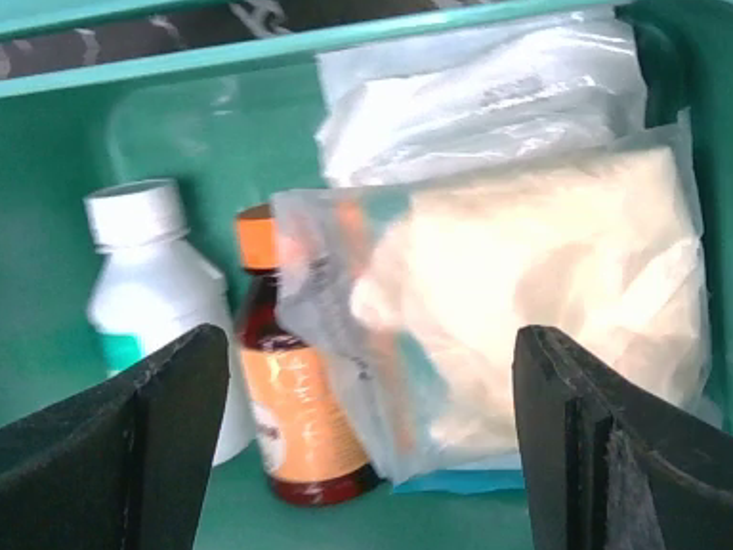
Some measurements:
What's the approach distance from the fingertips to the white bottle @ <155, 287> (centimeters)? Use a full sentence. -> Depth-wise, along the approach, the white bottle @ <155, 287> lies in front of the fingers by 6.5cm.
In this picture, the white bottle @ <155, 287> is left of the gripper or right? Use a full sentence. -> To reach the white bottle @ <155, 287>, the hand has to go left.
